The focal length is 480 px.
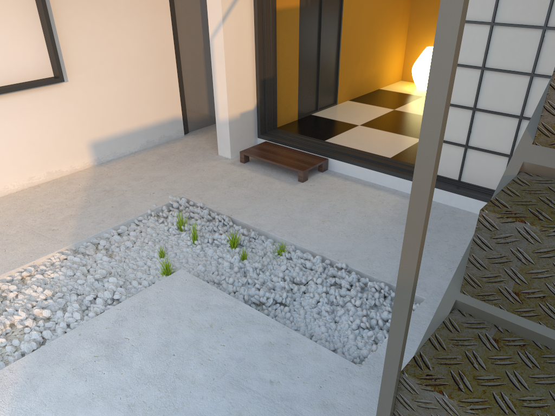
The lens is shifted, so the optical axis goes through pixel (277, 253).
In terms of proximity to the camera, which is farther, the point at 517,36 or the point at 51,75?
the point at 51,75

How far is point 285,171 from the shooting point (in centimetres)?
406

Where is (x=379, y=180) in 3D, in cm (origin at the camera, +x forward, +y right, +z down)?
(382, 81, -58)

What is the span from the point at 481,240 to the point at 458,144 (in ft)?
8.99

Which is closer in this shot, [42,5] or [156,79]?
[42,5]

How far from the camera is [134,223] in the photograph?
3371 millimetres

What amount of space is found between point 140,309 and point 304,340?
0.85m

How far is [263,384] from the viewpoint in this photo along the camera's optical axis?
2.00 metres

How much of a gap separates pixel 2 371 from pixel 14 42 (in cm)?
249

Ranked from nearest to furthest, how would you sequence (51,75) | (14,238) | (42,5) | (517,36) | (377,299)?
(377,299), (517,36), (14,238), (42,5), (51,75)

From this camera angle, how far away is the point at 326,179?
3.93 metres

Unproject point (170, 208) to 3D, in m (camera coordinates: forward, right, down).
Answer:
(3.55, -0.80, -0.33)

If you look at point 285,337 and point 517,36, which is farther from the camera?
point 517,36

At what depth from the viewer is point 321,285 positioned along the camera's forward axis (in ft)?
8.73

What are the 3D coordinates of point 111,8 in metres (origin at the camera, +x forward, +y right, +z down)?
(3.84, -1.33, -1.97)

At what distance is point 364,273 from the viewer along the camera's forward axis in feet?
9.15

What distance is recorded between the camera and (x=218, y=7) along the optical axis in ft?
12.1

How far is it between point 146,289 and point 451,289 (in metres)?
1.92

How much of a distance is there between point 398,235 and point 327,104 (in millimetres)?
2569

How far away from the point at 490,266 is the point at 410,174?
2895mm

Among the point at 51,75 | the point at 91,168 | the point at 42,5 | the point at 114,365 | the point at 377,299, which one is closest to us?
the point at 114,365

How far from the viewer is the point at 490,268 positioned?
0.90 meters

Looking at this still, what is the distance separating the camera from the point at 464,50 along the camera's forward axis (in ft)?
10.2
